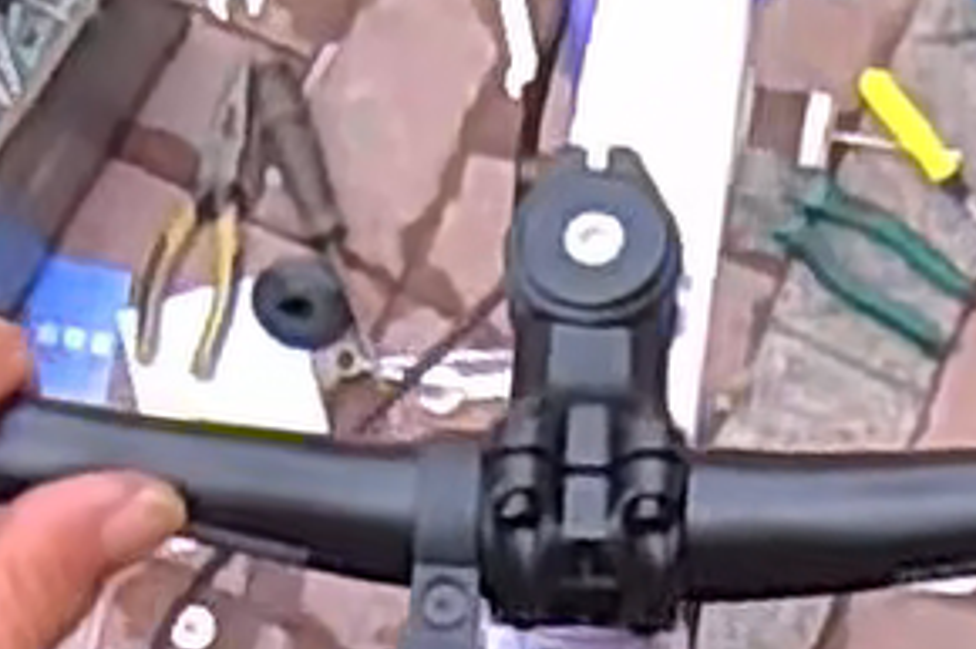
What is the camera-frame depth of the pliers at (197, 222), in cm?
137.9
